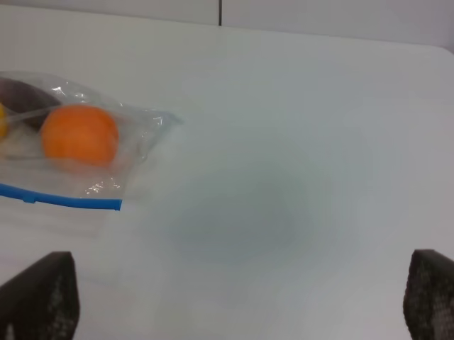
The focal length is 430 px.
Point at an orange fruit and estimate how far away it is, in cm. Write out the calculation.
Location: (78, 132)
Opposite edges: (75, 160), (85, 106)
Size in the image = √((85 - 75)² + (160 - 106)²) = 55 px
Real size ≈ 6.0 cm
Distance from the camera = focal length · real size / size in the image = 430 · 6.0 / 55 = 46.9 cm
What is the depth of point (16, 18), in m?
0.690
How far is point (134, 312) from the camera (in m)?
0.385
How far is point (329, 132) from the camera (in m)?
0.550
